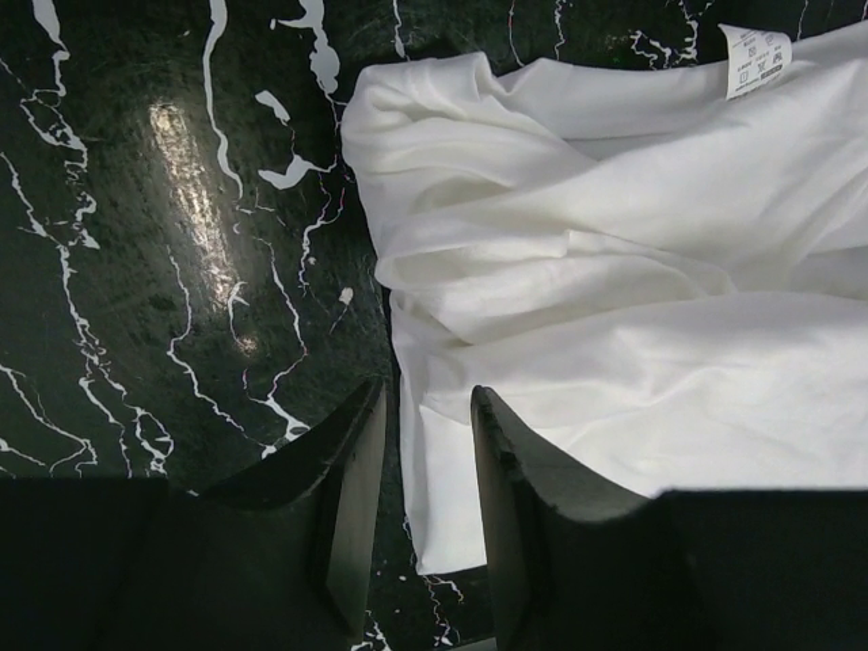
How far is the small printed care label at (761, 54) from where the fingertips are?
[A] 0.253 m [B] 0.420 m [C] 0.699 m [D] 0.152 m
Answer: D
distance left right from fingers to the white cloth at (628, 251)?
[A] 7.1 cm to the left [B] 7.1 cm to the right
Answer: B
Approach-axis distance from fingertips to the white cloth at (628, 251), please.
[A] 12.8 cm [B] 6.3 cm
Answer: B
